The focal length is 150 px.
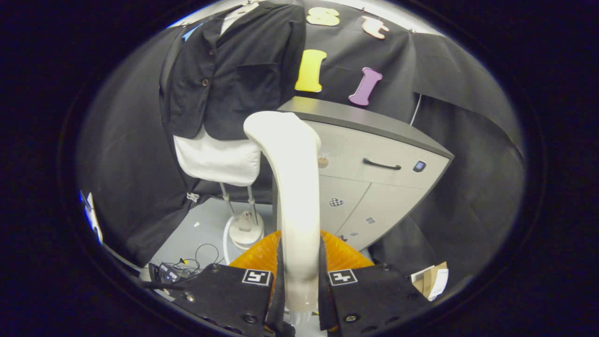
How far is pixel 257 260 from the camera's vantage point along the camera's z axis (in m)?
0.081

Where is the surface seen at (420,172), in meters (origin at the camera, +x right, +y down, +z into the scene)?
(0.313, 0.008, 0.314)

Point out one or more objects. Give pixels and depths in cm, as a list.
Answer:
- garment steamer [292, 187]: 12.0 cm
- pale cabinet [374, 187]: 35.9 cm
- pale garment [217, 161]: 38.8 cm
- grey floor [196, 229]: 80.6 cm
- black bar handle [381, 164]: 30.9 cm

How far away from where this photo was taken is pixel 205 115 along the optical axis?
1.001 feet

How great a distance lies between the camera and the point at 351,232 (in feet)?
1.686

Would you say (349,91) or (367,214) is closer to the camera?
(367,214)

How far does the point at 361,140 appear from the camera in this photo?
0.917 ft

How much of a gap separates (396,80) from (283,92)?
0.777m

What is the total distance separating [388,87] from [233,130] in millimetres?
875

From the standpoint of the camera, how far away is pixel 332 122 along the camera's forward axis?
0.259 meters

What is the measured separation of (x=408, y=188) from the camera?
0.353m

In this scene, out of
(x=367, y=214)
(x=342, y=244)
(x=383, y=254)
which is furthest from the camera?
(x=383, y=254)

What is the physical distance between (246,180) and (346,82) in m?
0.749

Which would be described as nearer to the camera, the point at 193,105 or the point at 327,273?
the point at 327,273

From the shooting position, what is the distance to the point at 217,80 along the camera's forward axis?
0.869 feet

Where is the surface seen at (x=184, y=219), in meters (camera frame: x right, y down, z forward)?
(-0.937, 0.441, 0.838)

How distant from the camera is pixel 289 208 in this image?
11.6 centimetres

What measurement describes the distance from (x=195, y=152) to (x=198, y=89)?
21.9cm
